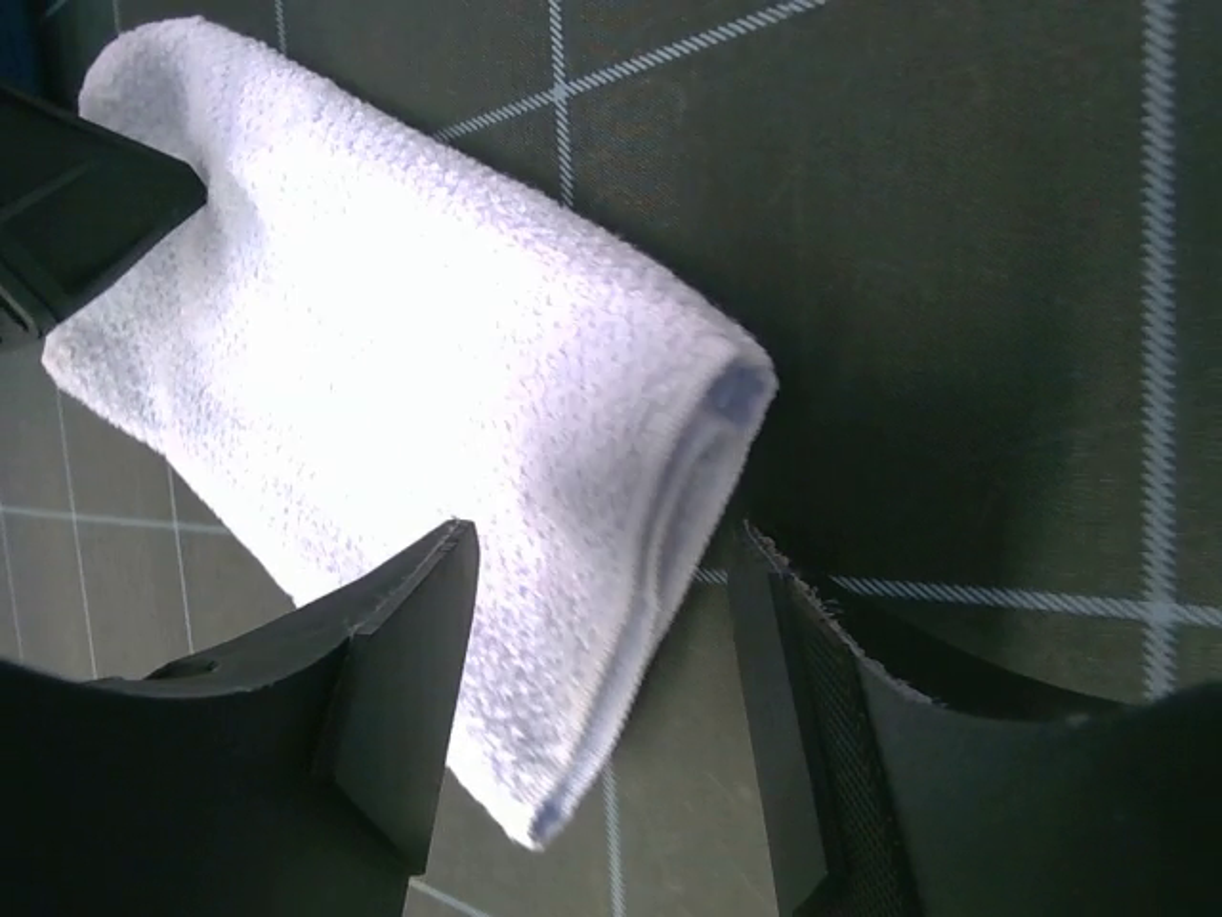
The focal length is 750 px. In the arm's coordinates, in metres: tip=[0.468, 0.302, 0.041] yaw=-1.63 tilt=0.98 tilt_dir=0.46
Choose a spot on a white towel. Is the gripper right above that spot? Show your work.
White towel: at (379, 344)
Spot straight below the gripper: (604, 546)
Error right in the picture ≈ -0.071 m
Error up in the picture ≈ 0.043 m
Picture right, in the arm's axes = (cos(yaw), sin(yaw)) = (cos(-1.63), sin(-1.63)) = (-0.059, -0.998)
Picture up, in the arm's axes = (-sin(yaw), cos(yaw)) = (0.998, -0.059)
Move = error right * picture right + error up * picture up = -0.071 * (-0.059, -0.998) + 0.043 * (0.998, -0.059) = (0.047, 0.068) m
Target = tip + move = (0.468, 0.302) + (0.047, 0.068) = (0.515, 0.370) m
Distance to move = sqrt(0.047^2 + 0.068^2) = 0.083 m
Lined up (within 0.02 m)? 0.083 >= 0.02, so no
